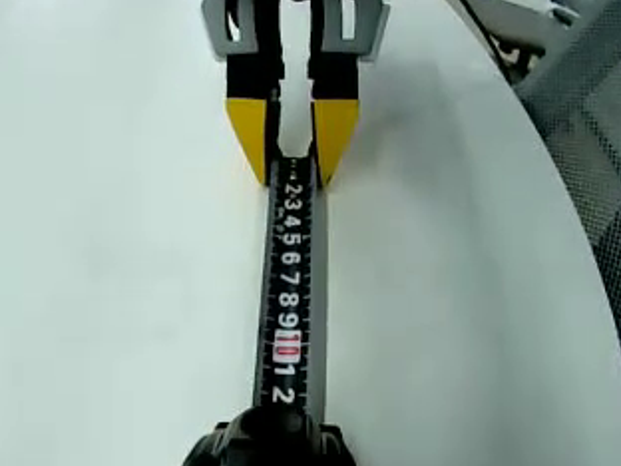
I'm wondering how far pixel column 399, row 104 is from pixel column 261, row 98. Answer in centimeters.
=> Around 11.5 centimeters.
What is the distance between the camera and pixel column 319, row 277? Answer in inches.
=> Around 7.3 inches.
